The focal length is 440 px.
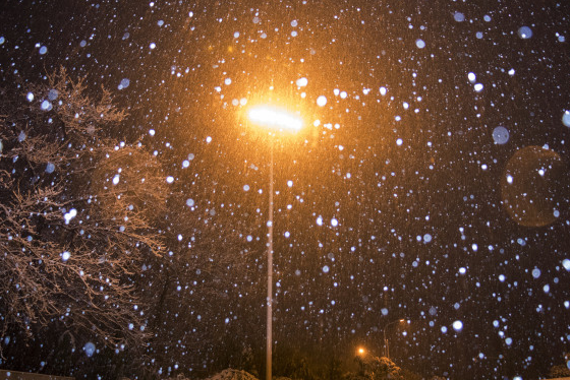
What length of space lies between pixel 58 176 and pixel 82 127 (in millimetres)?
1404

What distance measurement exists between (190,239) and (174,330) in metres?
3.24

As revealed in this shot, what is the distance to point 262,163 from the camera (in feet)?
48.7

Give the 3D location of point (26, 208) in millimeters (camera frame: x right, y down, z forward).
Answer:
(-5281, 383, 9206)

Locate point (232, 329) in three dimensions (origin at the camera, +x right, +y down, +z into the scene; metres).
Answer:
(-2.08, 5.57, 17.70)

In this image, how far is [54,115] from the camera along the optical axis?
1157 cm

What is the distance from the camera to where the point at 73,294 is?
10281 millimetres

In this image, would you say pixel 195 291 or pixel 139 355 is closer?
pixel 139 355

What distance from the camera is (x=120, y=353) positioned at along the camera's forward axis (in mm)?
12778

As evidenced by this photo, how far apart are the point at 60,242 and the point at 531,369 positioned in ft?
270

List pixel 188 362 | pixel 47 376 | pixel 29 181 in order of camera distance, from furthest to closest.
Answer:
pixel 188 362, pixel 29 181, pixel 47 376

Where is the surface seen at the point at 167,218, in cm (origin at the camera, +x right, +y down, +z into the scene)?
(-413, 102, 1563)

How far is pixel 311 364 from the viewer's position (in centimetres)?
2008

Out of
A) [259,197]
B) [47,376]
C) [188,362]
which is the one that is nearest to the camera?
[47,376]

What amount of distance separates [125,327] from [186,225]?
5.74 meters

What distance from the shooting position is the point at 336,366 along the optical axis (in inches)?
803

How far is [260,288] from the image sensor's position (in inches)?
739

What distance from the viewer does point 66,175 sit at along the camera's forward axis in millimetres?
11232

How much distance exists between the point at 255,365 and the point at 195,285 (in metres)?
4.30

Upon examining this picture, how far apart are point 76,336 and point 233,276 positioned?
256 inches

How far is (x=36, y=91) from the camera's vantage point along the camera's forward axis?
1145 cm

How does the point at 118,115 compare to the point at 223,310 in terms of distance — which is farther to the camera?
the point at 223,310

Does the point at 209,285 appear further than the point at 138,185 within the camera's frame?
Yes
